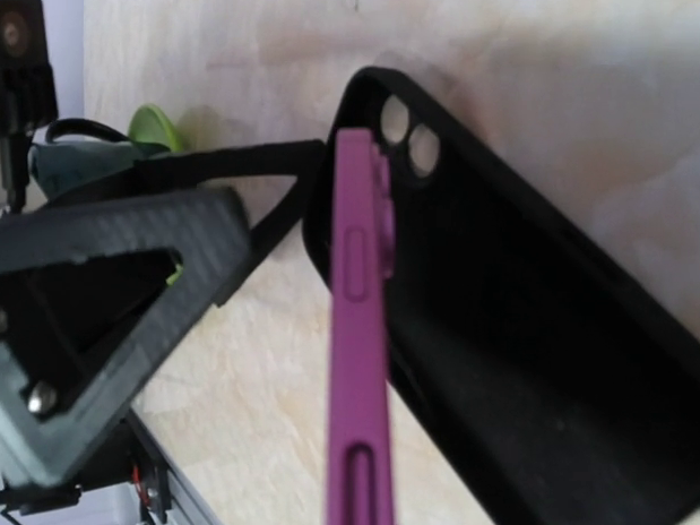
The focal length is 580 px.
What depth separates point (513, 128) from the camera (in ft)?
0.47

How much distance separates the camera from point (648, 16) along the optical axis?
10.9 centimetres

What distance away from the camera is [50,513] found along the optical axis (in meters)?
0.72

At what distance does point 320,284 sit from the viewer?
9.02 inches

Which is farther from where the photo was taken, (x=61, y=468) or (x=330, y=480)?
(x=61, y=468)

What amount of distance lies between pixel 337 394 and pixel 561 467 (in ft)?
0.32

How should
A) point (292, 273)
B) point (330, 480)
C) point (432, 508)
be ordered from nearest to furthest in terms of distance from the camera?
point (330, 480)
point (432, 508)
point (292, 273)

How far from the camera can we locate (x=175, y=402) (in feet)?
1.39

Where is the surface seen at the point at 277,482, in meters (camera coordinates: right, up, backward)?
(-0.037, -0.114, -0.286)

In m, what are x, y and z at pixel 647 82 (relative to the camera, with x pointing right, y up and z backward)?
(0.063, 0.038, -0.112)

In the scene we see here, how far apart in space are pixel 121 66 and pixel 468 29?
0.41m

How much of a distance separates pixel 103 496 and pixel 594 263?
83.1cm

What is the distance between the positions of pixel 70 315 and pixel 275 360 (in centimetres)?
11.5

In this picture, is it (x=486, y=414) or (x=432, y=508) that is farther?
(x=432, y=508)

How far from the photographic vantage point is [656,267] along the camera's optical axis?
0.12m

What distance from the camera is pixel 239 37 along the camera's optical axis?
270mm

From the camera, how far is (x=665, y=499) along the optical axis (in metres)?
0.11

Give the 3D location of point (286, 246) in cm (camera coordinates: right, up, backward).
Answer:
(-2.7, 0.7, -24.9)

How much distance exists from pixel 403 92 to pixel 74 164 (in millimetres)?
213

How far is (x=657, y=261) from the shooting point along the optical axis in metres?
0.12

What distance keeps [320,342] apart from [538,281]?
0.378ft

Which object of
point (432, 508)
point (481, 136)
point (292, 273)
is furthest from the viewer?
point (292, 273)

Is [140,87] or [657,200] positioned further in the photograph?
[140,87]
